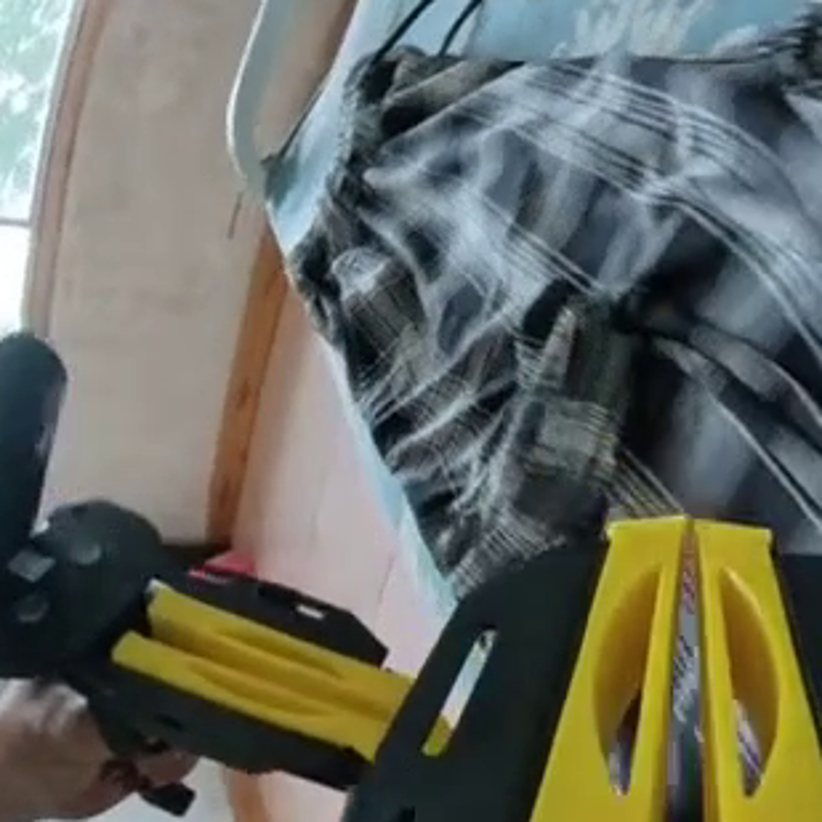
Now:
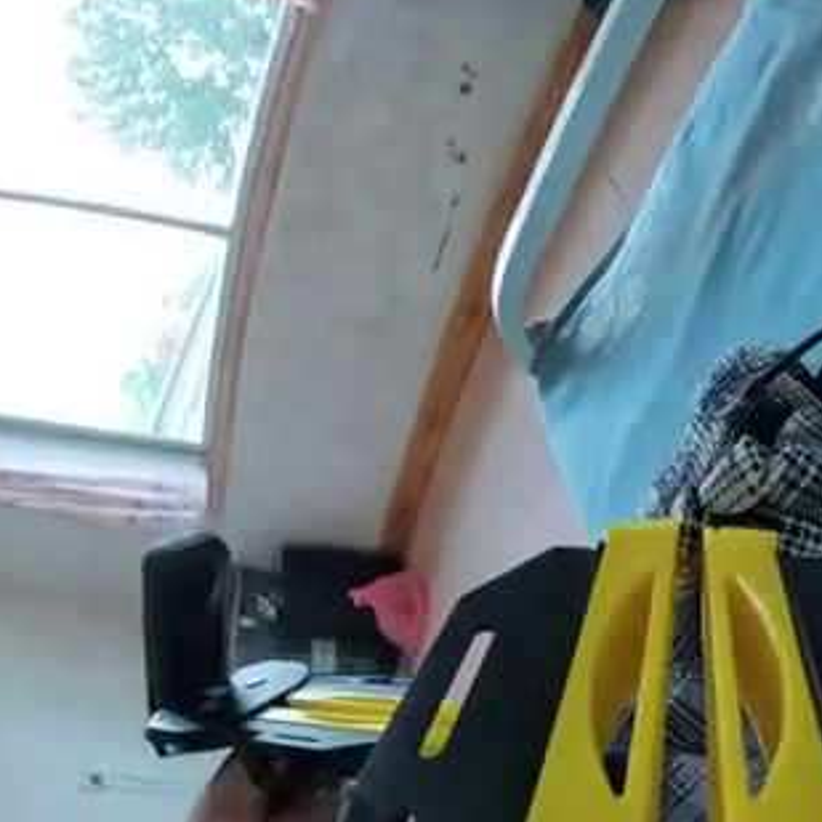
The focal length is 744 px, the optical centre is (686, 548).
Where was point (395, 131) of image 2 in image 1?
[183, 103]
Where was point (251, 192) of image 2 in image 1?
[47, 178]
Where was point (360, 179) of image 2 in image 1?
[151, 154]
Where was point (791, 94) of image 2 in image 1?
out of view
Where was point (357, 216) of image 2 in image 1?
[151, 192]
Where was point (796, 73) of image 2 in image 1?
out of view
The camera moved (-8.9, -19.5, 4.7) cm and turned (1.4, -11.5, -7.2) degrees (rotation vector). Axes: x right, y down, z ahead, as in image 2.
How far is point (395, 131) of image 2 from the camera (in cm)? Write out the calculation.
Same point in image 1: (183, 103)
Lens distortion: too large to triangulate
Depth by eye ≈ 194.4 cm
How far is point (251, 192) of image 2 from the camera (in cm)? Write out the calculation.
Same point in image 1: (47, 178)
Lens distortion: too large to triangulate
Depth by eye ≈ 191.5 cm
